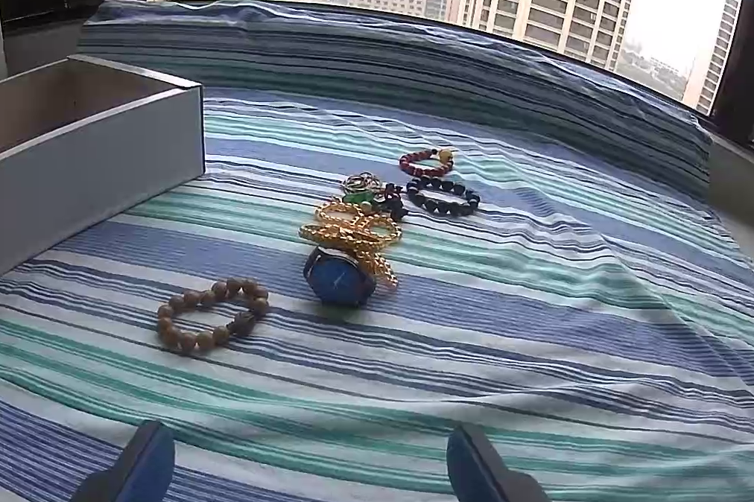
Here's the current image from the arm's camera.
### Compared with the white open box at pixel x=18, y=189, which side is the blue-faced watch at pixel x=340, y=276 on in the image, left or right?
right

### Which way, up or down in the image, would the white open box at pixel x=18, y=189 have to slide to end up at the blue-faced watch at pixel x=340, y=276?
down

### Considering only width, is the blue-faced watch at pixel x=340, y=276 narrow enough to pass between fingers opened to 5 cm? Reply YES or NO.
YES

